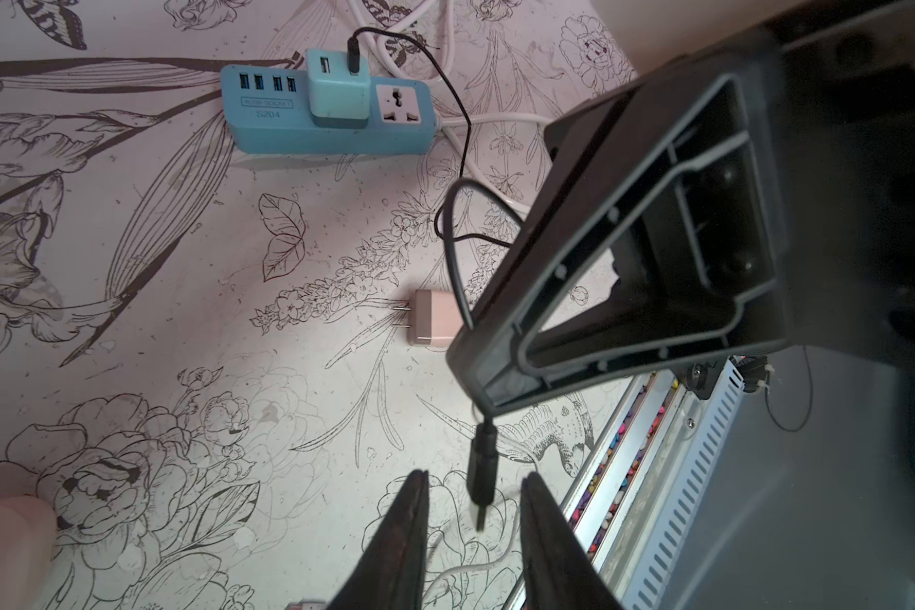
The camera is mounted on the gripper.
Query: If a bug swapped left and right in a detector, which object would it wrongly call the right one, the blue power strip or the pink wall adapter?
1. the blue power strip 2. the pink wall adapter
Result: 1.
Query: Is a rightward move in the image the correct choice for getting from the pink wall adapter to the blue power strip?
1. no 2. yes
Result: 1.
